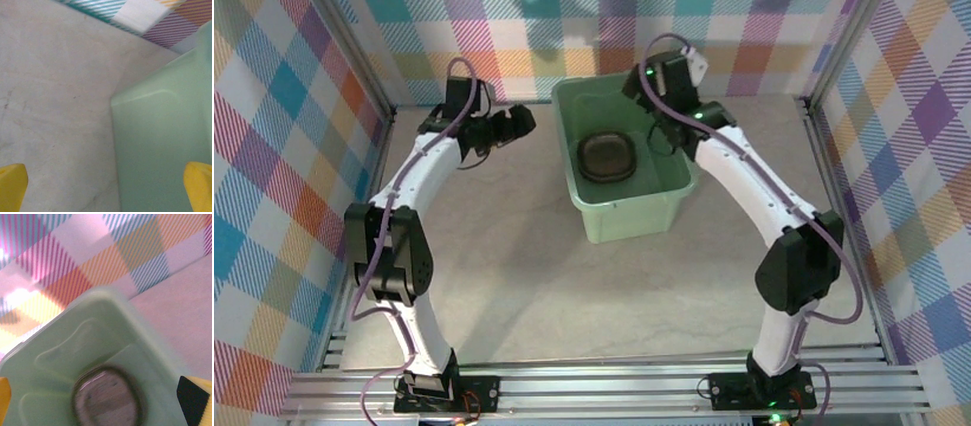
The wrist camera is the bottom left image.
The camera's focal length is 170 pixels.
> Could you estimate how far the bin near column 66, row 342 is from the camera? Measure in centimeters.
31.4 centimeters
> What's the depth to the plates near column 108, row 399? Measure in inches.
13.7 inches
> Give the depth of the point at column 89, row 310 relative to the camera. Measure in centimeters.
28.0 centimeters
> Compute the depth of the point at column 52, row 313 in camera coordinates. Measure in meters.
0.443 meters
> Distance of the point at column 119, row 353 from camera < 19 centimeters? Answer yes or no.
No
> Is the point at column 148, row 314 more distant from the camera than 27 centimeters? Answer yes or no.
Yes
